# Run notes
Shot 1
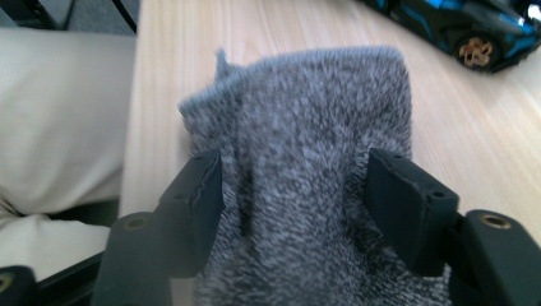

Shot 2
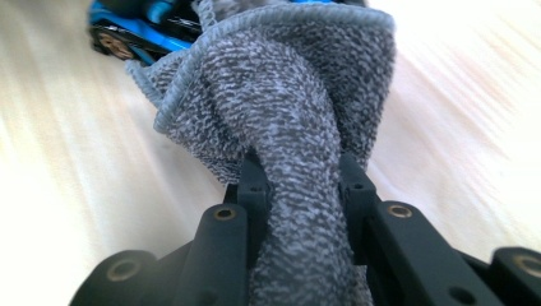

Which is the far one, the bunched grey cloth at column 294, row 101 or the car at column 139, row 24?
The car
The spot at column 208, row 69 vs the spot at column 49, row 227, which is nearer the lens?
The spot at column 208, row 69
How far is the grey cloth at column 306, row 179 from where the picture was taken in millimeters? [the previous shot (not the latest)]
103 mm
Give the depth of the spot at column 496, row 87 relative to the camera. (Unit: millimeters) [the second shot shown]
155 mm
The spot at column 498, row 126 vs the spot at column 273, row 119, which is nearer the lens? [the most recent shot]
The spot at column 273, row 119
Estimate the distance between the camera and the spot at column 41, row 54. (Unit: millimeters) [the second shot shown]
158 mm
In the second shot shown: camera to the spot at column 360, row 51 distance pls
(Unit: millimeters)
82 mm
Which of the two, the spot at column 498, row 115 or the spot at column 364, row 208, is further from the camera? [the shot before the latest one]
The spot at column 498, row 115
